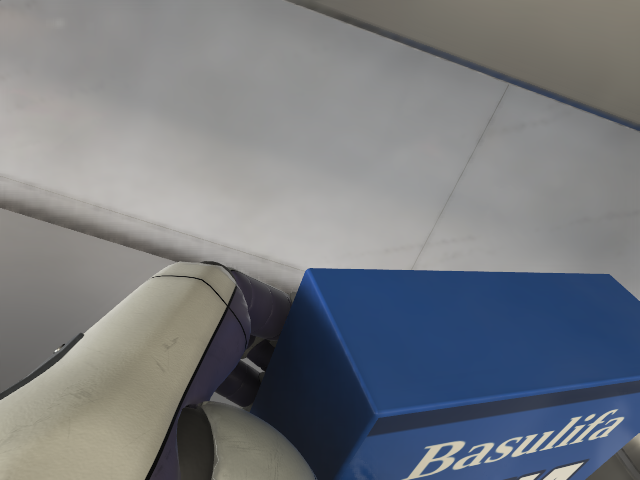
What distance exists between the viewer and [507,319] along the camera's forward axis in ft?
0.499

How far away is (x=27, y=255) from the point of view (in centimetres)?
53.2

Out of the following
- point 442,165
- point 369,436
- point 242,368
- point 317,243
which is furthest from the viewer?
point 317,243

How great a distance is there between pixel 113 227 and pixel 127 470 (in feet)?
1.932

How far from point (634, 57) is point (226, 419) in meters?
0.131

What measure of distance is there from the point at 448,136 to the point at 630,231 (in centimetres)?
24.5

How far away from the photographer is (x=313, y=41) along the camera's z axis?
1.588 ft

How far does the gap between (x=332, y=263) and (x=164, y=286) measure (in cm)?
50.0

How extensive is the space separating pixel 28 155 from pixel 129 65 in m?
0.176

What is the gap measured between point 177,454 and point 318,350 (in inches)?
2.07

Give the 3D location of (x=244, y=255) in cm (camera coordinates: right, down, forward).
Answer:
(-9.6, 2.0, 62.2)

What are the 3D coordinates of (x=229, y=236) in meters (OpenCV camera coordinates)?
(-0.112, -0.004, 0.609)

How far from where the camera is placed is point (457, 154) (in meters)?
0.533

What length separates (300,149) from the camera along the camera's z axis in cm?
54.3

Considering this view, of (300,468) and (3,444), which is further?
(300,468)

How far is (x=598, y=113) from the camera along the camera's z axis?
0.439 ft

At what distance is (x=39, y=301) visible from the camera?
1.595 feet

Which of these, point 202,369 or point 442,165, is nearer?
point 202,369

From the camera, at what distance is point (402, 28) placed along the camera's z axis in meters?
0.126

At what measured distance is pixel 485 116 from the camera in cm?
50.9

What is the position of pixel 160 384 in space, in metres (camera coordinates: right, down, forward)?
(-0.030, 0.027, 0.091)

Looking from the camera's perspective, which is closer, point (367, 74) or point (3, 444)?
point (3, 444)

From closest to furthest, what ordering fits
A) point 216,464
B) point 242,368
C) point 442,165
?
point 216,464 < point 242,368 < point 442,165
